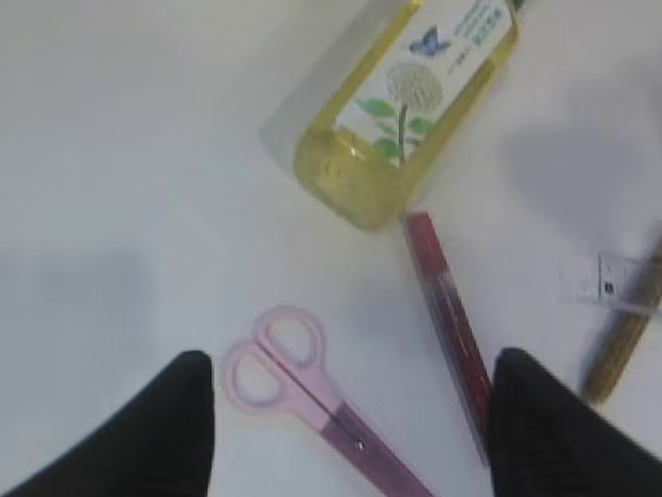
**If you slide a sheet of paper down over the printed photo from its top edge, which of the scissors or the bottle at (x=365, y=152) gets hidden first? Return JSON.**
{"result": "the bottle"}

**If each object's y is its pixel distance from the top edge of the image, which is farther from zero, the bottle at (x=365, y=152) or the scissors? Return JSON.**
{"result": "the scissors"}

